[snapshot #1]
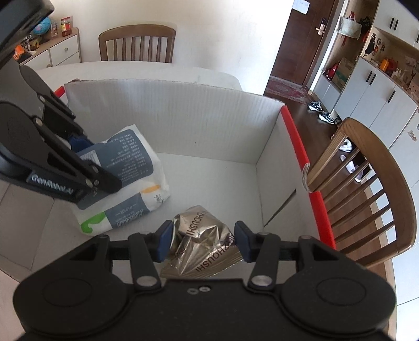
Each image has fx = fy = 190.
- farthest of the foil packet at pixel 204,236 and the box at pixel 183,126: the box
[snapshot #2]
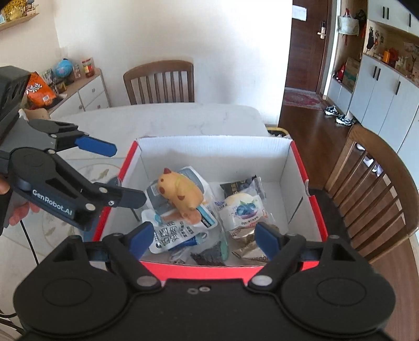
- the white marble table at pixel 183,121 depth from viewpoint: 0.57 m
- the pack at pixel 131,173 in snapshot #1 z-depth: 0.19 m
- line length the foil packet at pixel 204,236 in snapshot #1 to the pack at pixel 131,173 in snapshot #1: 0.10 m
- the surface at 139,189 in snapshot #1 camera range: 0.20 m
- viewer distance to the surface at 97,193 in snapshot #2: 0.13 m
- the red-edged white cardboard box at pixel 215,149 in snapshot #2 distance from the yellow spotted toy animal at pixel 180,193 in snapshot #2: 0.11 m
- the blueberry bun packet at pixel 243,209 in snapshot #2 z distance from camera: 0.28 m
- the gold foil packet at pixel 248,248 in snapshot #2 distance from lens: 0.25 m
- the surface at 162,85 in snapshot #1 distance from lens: 0.19 m
